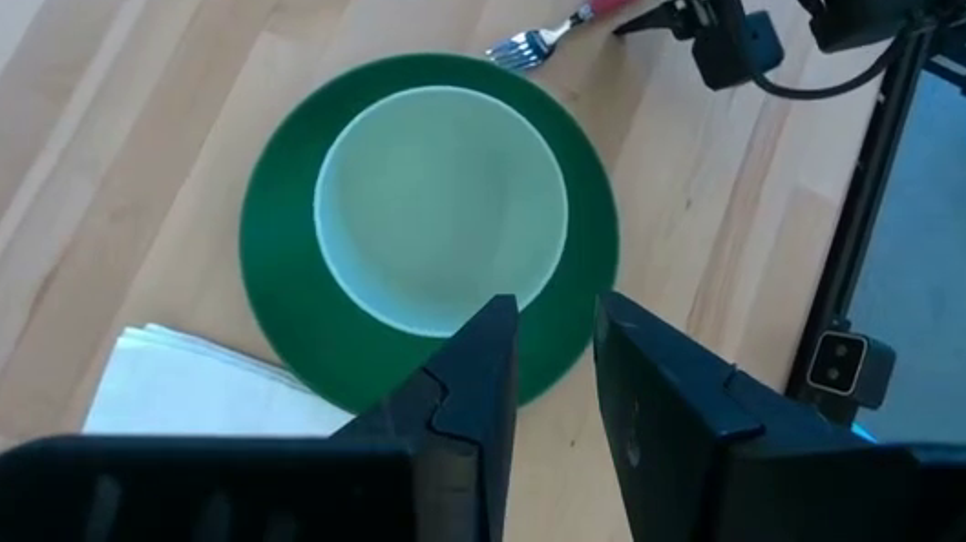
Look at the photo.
Judging by the wrist camera, the tool tip reaches alignment with the dark green plate @ <349, 356> by moving down.
The side offset from the fingertips to the dark green plate @ <349, 356> works out to 103 mm to the left.
From the look of it, the dark green plate @ <349, 356> is 394 mm from the camera.
